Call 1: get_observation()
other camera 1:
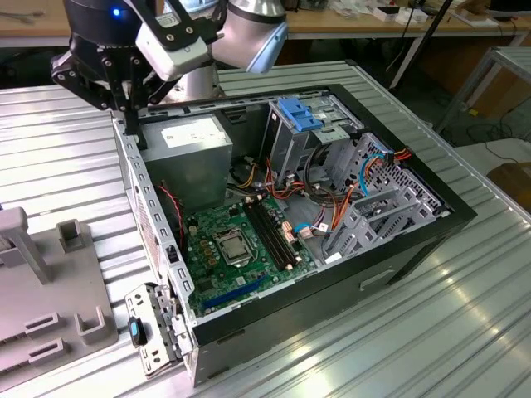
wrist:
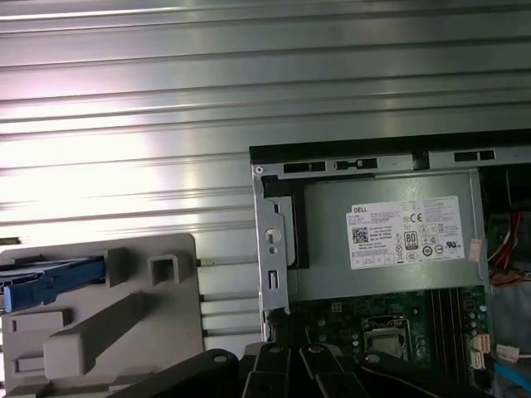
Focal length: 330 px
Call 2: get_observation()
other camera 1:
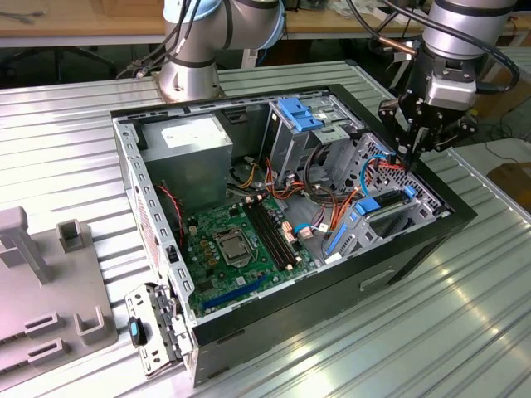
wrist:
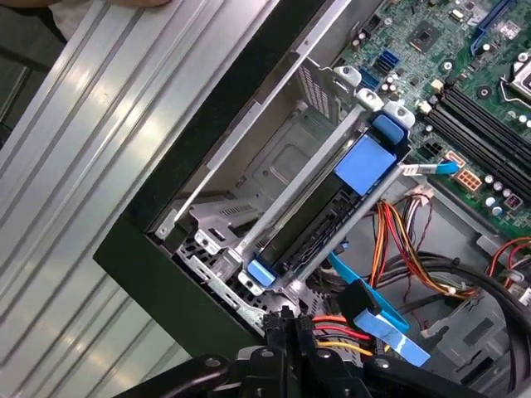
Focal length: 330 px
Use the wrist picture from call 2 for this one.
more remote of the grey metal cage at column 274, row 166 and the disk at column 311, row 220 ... The grey metal cage.
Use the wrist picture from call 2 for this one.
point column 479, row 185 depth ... 29 cm.
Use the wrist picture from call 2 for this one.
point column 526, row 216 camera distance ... 28 cm.
